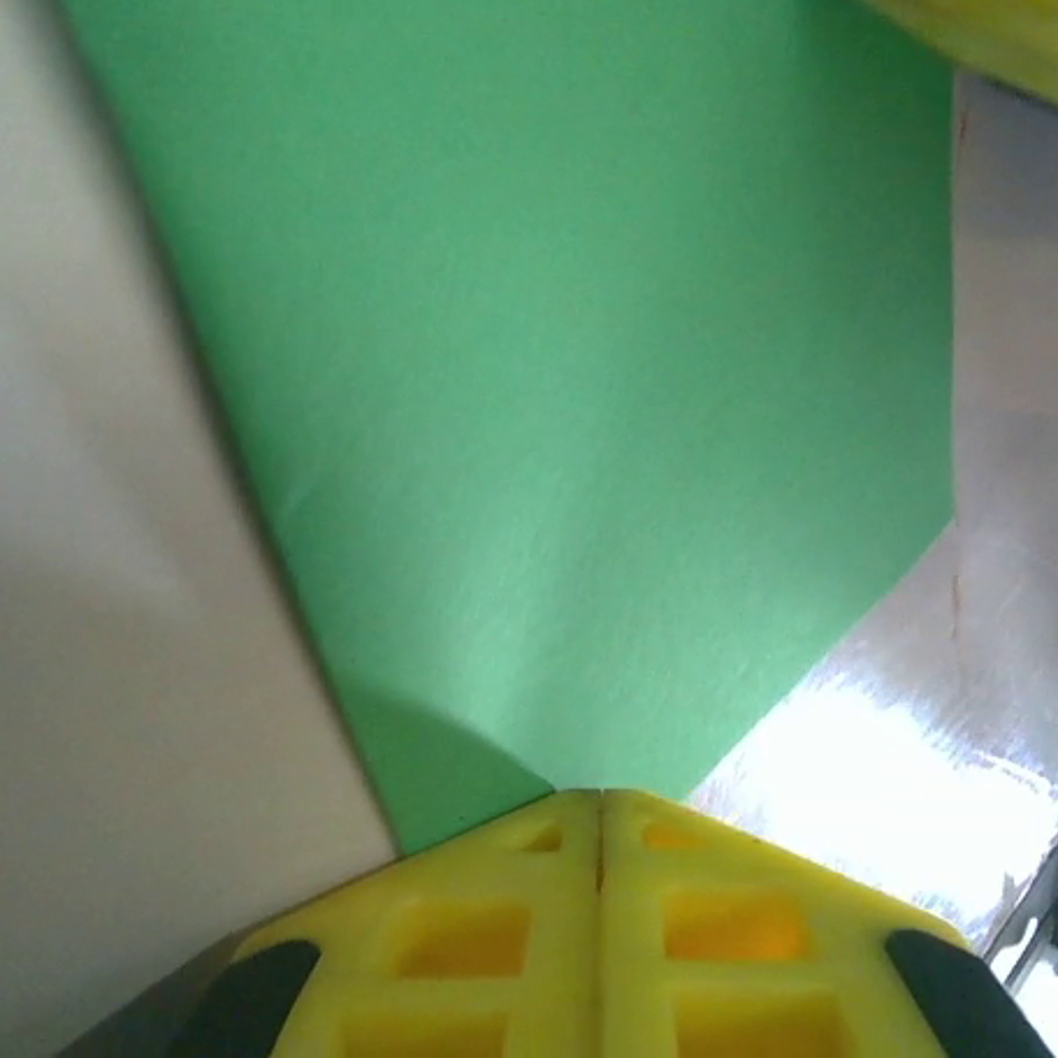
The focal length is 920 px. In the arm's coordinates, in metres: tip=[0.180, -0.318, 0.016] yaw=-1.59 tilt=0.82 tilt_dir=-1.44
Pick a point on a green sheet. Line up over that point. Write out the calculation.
Green sheet: at (555, 240)
Going straight down, the gripper lands at: (584, 828)
Gap right in the picture ≈ -0.003 m
Gap up in the picture ≈ 0.059 m
Picture right, in the arm's axes = (cos(yaw), sin(yaw)) = (cos(-1.59), sin(-1.59)) = (-0.019, -1.000)
Picture up, in the arm's axes = (-sin(yaw), cos(yaw)) = (1.000, -0.019)
Move = gap right × picture right + gap up × picture up = -0.003 × (-0.019, -1.000) + 0.059 × (1.000, -0.019) = (0.059, 0.002) m
Target = tip + move = (0.180, -0.318) + (0.059, 0.002) = (0.239, -0.316) m
Length of the move = √(0.059² + 0.002²) = 0.059 m
Already lined up (within 0.02 m)? 0.059 ≥ 0.02, so no
